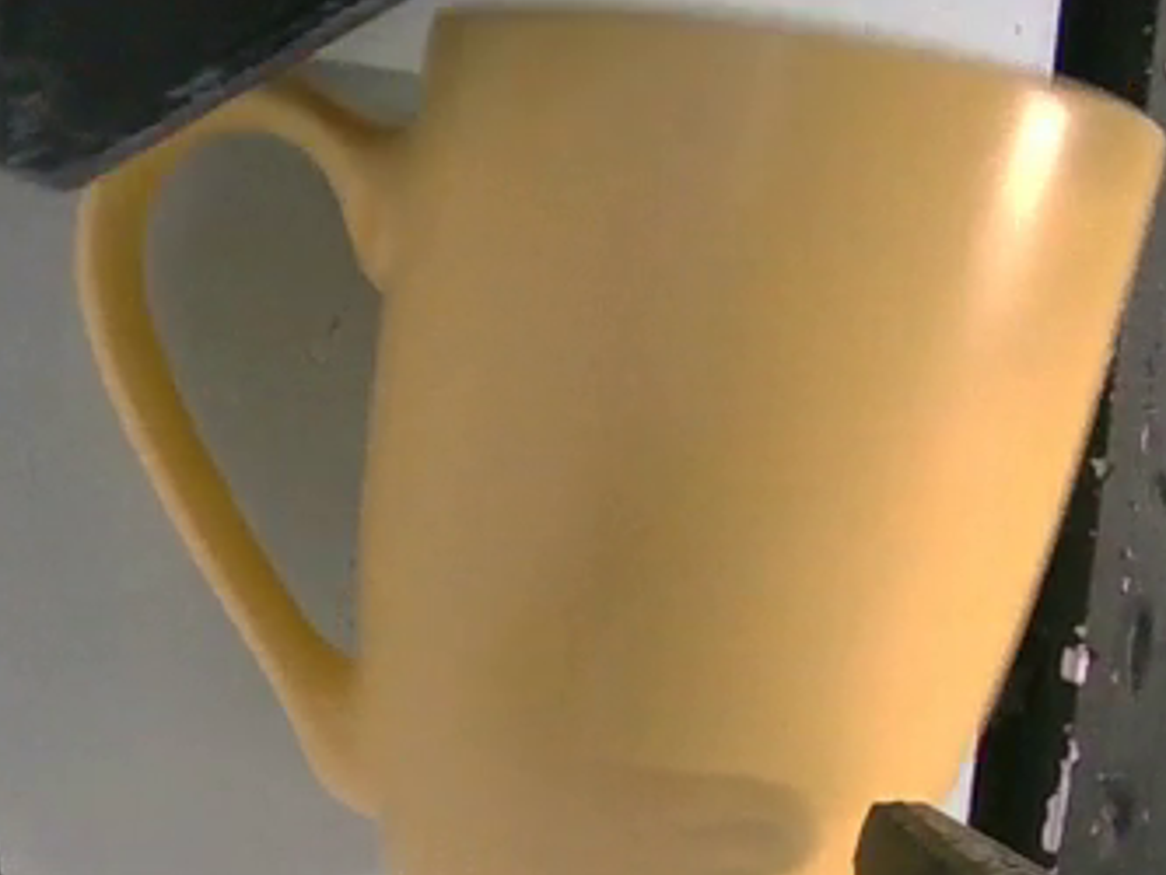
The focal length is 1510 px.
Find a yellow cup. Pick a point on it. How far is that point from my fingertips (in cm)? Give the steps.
Where the fingertips would meet: at (422, 846), depth ≈ 14.9 cm
Yellow cup: at (751, 246), depth ≈ 13.4 cm
Forward = object depth - fingertip depth = 13.4 - 14.9 = -1.5 cm
Right of the fingertips ≈ 2.9 cm
Down from the fingertips ≈ -5.5 cm
Total distance = √(forward² + right² + down²) = √((-1.5)² + 2.9² + (-5.5)²) = 6.4 cm
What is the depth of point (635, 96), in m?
0.133
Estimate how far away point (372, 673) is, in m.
0.171
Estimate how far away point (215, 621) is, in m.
0.204
